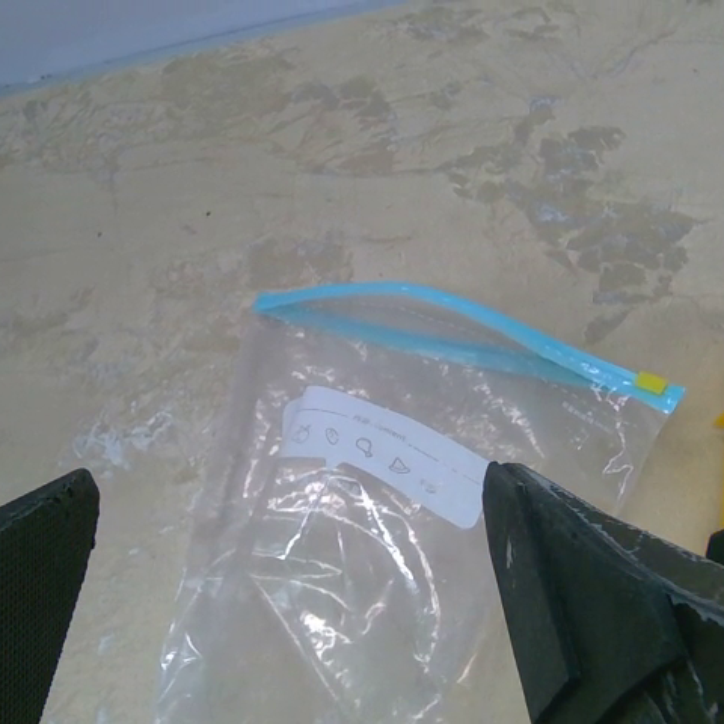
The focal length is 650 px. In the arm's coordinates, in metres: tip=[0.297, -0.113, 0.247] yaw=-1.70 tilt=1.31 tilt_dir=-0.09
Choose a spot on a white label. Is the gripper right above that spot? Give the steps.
White label: at (340, 430)
Where the gripper would land: (379, 600)
Gap right in the picture ≈ -0.020 m
Gap up in the picture ≈ 0.098 m
Picture right, in the arm's axes = (cos(yaw), sin(yaw)) = (cos(-1.70), sin(-1.70)) = (-0.129, -0.992)
Picture up, in the arm's axes = (-sin(yaw), cos(yaw)) = (0.992, -0.129)
Move = gap right * picture right + gap up * picture up = -0.020 * (-0.129, -0.992) + 0.098 * (0.992, -0.129) = (0.100, 0.007) m
Target = tip + move = (0.297, -0.113) + (0.100, 0.007) = (0.397, -0.106) m
Distance to move = sqrt(0.100^2 + 0.007^2) = 0.100 m
Lined up (within 0.02 m)? 0.100 >= 0.02, so no
